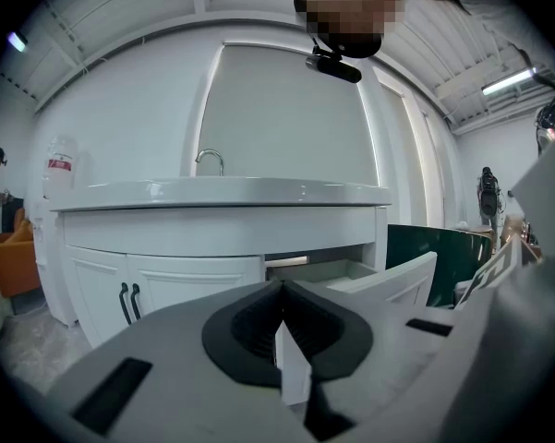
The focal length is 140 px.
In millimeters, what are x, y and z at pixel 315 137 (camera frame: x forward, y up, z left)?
(957, 658, -292)

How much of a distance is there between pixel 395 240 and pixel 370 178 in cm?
89.6

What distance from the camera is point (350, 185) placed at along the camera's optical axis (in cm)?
28.4

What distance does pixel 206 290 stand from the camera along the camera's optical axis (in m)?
0.244

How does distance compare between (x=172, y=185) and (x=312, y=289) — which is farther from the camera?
(x=172, y=185)

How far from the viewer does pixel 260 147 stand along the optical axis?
2.921ft

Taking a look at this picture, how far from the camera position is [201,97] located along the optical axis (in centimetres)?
73.1

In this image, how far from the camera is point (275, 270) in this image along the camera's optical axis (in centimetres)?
32.9

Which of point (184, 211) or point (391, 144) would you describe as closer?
point (184, 211)

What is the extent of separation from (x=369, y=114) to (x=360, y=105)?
142 mm

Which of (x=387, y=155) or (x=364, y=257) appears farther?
(x=387, y=155)

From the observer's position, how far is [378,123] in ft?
3.189

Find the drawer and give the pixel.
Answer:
[393,280]

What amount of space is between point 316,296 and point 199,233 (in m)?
0.232

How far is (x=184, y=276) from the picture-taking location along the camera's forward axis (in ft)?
0.769

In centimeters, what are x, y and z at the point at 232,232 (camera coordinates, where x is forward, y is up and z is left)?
(25.0, -2.0, 8.3)

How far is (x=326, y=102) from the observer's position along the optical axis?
96.9cm

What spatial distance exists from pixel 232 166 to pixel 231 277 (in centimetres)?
80.0
